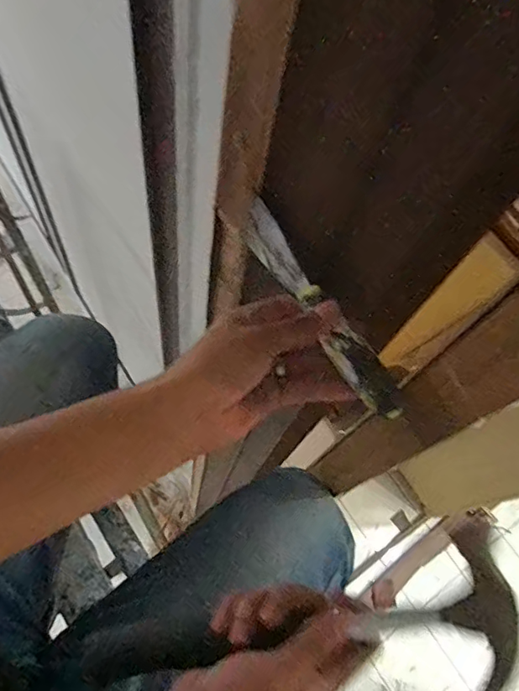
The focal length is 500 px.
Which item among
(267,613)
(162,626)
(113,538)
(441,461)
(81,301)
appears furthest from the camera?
(81,301)

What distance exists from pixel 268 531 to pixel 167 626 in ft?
0.400

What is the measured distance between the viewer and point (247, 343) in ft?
1.055

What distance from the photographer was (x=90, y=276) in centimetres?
226.8

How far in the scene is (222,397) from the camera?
0.308 m

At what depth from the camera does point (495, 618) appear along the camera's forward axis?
0.307 m

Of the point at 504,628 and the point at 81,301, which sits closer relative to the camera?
the point at 504,628

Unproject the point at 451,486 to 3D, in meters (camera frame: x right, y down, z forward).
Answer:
(0.771, 0.569, 2.008)

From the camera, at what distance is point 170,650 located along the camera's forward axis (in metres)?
0.421

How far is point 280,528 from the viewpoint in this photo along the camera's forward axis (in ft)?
1.617

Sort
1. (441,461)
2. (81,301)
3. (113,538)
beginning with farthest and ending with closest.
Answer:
(81,301) > (441,461) > (113,538)

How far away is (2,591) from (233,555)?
0.200m

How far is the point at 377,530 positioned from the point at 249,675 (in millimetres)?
2444

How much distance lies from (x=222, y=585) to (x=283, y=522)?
83 mm

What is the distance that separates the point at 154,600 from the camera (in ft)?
1.488

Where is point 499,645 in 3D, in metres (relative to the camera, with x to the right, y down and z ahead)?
(0.144, 0.181, 0.301)

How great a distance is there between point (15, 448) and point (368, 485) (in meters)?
2.279

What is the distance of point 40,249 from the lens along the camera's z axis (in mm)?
2169

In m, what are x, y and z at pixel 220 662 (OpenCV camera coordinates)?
(-0.025, 0.202, 0.319)

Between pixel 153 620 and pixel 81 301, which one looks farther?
pixel 81 301

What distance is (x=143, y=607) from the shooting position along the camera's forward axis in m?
0.449

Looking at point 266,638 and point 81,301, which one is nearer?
point 266,638

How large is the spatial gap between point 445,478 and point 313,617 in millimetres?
1911
